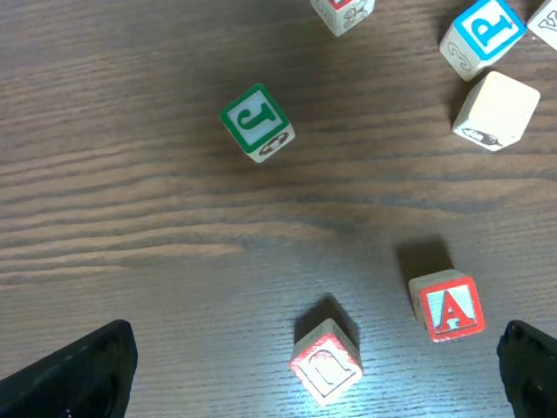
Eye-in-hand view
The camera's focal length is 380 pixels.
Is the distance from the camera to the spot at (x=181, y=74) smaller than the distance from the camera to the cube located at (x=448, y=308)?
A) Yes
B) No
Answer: B)
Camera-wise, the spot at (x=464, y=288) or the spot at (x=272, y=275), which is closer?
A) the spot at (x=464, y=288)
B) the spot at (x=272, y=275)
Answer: A)
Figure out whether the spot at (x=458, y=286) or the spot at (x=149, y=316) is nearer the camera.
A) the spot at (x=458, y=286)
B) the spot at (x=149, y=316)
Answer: A)
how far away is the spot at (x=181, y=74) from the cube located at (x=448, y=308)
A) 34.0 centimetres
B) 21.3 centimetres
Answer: B)
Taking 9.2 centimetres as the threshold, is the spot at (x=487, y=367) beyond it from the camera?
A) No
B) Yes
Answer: B)
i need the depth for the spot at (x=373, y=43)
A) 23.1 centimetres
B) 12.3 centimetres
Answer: A)
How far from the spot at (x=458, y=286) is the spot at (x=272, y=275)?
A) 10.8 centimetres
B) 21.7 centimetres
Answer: A)
